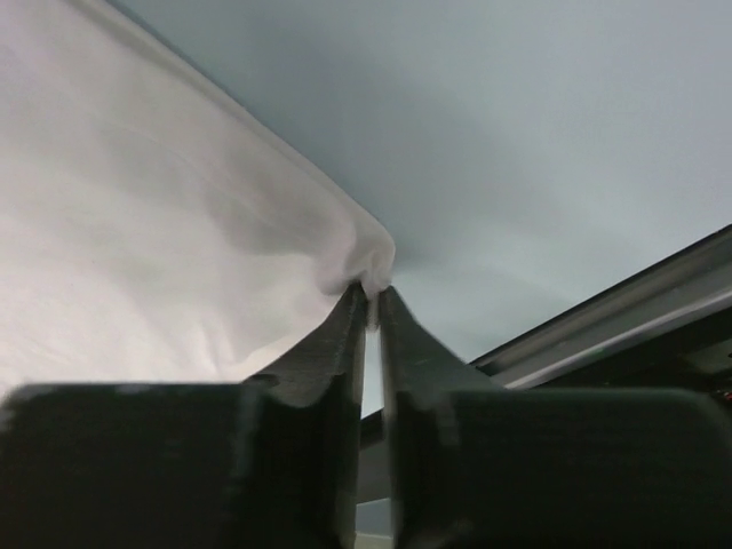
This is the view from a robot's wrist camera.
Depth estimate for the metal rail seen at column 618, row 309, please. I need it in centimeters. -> About 16.8 centimeters.
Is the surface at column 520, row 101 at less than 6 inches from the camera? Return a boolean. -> True
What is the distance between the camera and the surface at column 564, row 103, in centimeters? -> About 11.1 centimeters.
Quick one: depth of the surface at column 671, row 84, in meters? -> About 0.106 meters.
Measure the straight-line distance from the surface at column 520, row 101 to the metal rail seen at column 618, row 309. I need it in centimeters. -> About 9.9 centimeters.
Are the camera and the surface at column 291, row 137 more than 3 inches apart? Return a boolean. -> True
